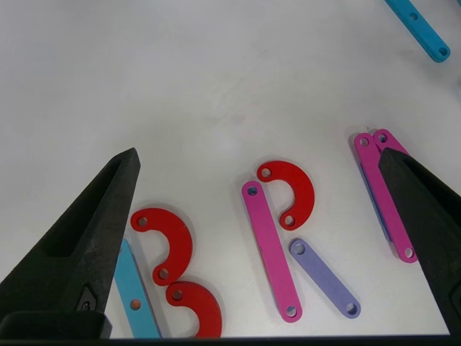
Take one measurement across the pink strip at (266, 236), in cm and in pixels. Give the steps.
Physical size ≈ 13.1 cm
Edges: (249, 181), (294, 321)
Apparent size = √((294 − 249)² + (321 − 181)²) = 147 px
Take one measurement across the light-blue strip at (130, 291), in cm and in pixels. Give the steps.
Physical size ≈ 2.0 cm
Edges: (120, 295), (144, 287)
Apparent size = √((144 − 120)² + (295 − 287)²) = 25 px
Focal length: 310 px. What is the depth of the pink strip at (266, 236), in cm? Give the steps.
Depth = focal length × physical size ÷ apparent size = 310 × 13.1 ÷ 147 = 27.6 cm
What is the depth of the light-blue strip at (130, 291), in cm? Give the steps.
Depth = focal length × physical size ÷ apparent size = 310 × 2.0 ÷ 25 = 24.8 cm
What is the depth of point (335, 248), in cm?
29.5
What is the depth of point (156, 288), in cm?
27.9
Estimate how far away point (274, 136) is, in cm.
31.2
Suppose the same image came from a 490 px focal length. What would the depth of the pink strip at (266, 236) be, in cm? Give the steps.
Depth = focal length × physical size ÷ apparent size = 490 × 13.1 ÷ 147 = 43.7 cm
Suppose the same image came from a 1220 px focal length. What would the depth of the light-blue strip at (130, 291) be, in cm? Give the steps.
Depth = focal length × physical size ÷ apparent size = 1220 × 2.0 ÷ 25 = 97.6 cm
